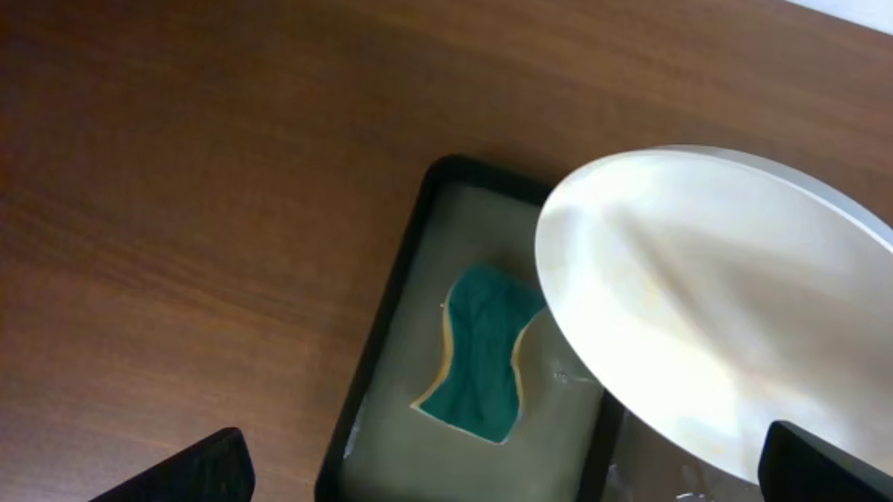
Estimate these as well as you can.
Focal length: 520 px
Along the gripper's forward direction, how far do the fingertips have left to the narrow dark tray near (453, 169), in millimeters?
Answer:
329 millimeters
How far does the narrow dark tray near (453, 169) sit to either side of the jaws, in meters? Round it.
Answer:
Left by 0.04 meters
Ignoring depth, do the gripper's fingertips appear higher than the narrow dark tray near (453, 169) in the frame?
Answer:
No
